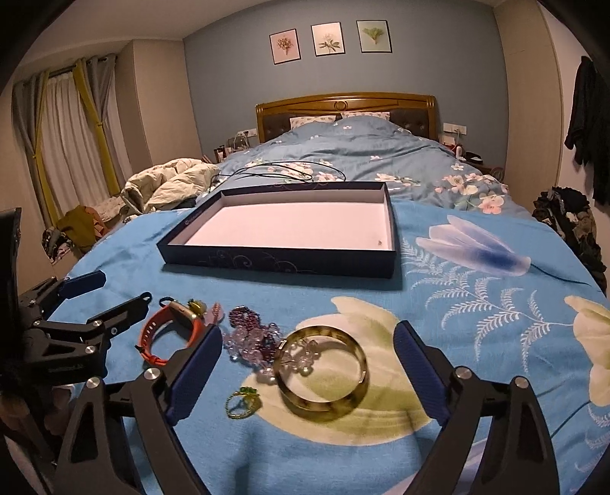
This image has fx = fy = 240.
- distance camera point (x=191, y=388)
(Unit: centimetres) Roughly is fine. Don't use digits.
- Seven centimetres
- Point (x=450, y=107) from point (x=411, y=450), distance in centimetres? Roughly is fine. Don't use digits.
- Two hundred fifty-five centimetres
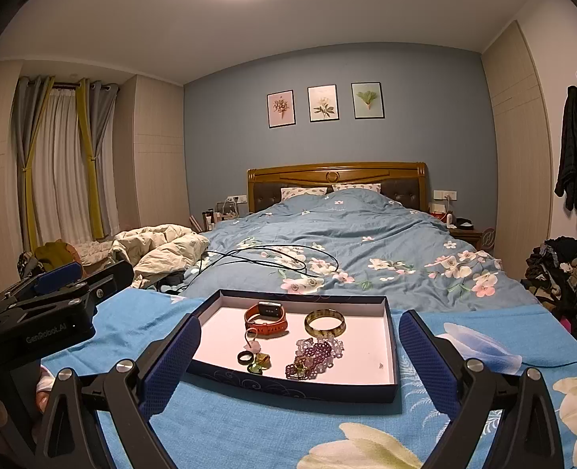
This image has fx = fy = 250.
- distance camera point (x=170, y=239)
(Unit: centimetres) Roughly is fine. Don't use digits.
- One hundred four centimetres
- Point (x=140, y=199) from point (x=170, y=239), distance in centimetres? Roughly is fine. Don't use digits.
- One hundred sixty-six centimetres
